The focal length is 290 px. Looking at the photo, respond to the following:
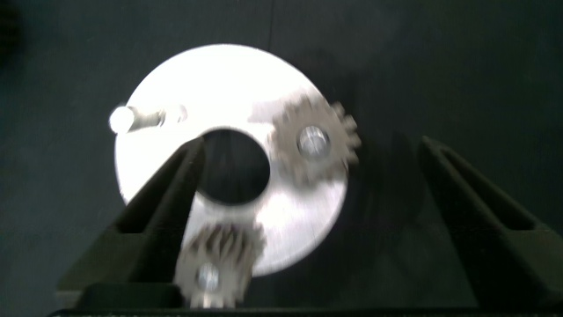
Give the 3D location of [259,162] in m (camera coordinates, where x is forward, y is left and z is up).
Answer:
(0.169, 0.015, -0.002)

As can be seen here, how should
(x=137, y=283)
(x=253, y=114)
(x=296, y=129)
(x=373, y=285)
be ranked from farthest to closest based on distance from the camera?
(x=373, y=285), (x=253, y=114), (x=296, y=129), (x=137, y=283)

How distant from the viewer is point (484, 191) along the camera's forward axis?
93 millimetres

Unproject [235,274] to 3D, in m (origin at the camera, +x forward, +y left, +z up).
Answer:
(0.150, 0.026, -0.061)

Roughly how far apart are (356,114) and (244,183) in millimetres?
77

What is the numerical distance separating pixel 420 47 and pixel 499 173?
0.084 m

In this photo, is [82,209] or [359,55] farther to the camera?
[82,209]

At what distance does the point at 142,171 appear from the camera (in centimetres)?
17.1

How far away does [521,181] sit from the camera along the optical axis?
159 mm

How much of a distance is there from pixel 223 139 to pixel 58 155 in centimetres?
11.1

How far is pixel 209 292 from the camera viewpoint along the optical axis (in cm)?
15.3

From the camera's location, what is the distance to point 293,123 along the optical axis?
0.450 feet

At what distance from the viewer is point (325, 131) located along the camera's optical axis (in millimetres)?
135

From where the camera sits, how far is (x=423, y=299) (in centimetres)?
18.2

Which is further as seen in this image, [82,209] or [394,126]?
[82,209]

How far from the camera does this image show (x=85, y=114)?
0.571 ft

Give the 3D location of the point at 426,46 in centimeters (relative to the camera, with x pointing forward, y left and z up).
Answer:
(14.8, -7.3, 5.9)

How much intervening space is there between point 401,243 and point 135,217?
0.151m

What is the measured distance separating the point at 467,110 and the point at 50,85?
0.242 m

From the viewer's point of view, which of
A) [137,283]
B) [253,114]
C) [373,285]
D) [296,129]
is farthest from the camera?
[373,285]

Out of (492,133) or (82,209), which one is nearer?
(492,133)

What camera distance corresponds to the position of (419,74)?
5.97 inches
